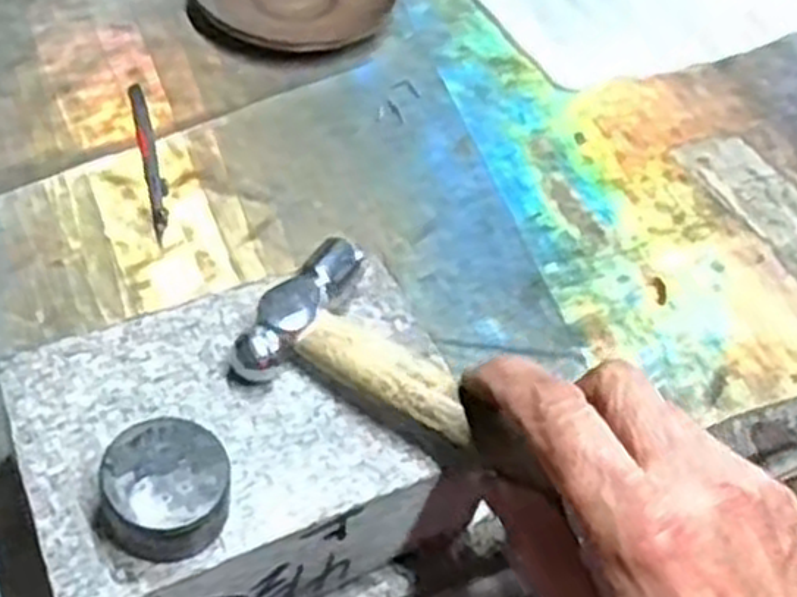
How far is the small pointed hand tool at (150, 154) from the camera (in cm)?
49.8
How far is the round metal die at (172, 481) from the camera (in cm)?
30.7
